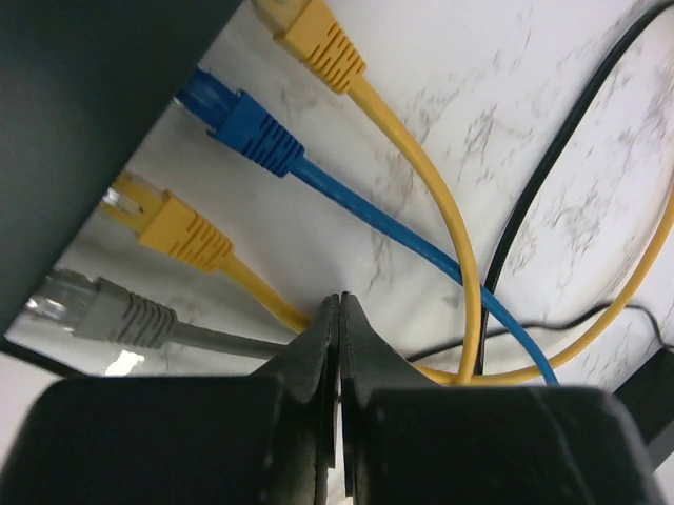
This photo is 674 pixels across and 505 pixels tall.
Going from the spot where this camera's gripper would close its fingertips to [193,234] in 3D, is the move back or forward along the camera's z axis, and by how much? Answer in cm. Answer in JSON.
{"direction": "back", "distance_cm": 4.4}

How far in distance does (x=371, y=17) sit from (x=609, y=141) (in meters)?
0.141

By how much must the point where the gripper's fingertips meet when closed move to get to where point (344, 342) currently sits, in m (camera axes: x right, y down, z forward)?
(0.002, 0.003, -0.048)

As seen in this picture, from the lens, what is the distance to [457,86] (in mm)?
143

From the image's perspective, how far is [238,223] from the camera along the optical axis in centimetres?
12.4

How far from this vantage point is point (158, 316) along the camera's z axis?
0.108 meters

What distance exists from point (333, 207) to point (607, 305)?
20.8 cm

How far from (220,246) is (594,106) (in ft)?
0.563

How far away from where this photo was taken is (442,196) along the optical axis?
144 millimetres

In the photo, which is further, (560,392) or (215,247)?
(215,247)

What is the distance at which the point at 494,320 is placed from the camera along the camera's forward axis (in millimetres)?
202

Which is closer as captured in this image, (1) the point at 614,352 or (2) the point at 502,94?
(2) the point at 502,94

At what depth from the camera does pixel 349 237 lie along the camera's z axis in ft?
0.475

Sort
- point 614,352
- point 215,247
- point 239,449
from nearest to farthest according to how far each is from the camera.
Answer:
1. point 239,449
2. point 215,247
3. point 614,352

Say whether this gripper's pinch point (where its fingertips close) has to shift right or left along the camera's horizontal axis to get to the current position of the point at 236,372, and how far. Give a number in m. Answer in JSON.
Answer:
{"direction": "left", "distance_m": 0.036}

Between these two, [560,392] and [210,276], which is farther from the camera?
[210,276]

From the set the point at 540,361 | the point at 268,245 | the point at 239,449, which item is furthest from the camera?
the point at 540,361

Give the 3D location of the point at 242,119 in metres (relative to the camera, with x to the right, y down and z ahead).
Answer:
(-0.024, -0.032, 0.097)

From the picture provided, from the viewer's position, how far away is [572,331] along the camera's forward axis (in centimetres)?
24.4

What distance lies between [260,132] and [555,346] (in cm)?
21.8

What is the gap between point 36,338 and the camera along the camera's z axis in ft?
0.359

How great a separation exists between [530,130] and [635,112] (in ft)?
0.238

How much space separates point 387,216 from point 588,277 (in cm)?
15.3

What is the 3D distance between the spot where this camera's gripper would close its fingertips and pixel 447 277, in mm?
53

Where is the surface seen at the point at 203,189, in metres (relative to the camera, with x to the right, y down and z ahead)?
(-0.039, -0.018, 0.116)

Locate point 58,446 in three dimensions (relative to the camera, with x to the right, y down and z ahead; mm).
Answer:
(-21, 14, 31)

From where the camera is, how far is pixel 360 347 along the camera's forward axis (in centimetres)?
9.7
